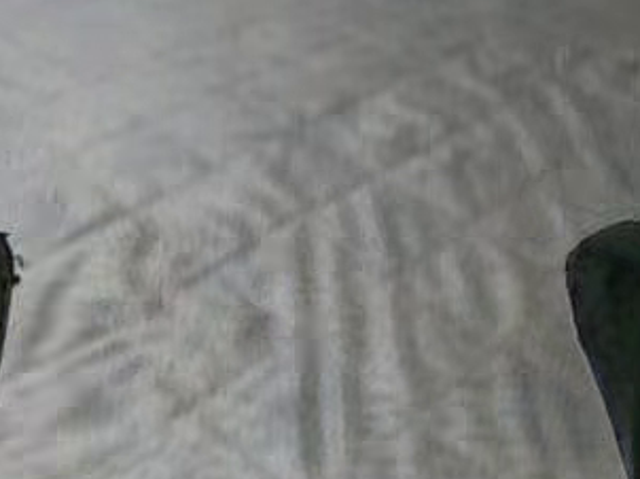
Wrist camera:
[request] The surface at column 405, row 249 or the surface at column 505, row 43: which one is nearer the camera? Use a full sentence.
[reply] Of the surface at column 405, row 249 and the surface at column 505, row 43, nearest the camera position is the surface at column 405, row 249.
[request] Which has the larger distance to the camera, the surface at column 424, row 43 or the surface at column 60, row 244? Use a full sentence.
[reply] Checking the surface at column 424, row 43 against the surface at column 60, row 244, the farther from the camera turns out to be the surface at column 424, row 43.
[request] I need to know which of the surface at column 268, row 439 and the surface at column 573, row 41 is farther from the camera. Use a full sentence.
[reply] In this photo, of the surface at column 268, row 439 and the surface at column 573, row 41, the more distant one is the surface at column 573, row 41.
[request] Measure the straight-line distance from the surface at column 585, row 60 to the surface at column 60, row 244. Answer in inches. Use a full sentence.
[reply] The straight-line distance between the surface at column 585, row 60 and the surface at column 60, row 244 is 23.1 inches.
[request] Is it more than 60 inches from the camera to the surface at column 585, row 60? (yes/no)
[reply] no
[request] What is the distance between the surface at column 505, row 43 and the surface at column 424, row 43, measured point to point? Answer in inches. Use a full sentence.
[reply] distance from the surface at column 505, row 43 to the surface at column 424, row 43 is roughly 3.5 inches
